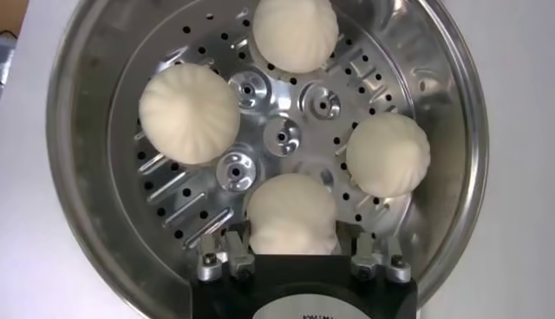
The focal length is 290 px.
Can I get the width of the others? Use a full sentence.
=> The real width of the others is roughly 73 millimetres.
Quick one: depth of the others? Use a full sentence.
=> From the lens, the others is about 198 millimetres away.
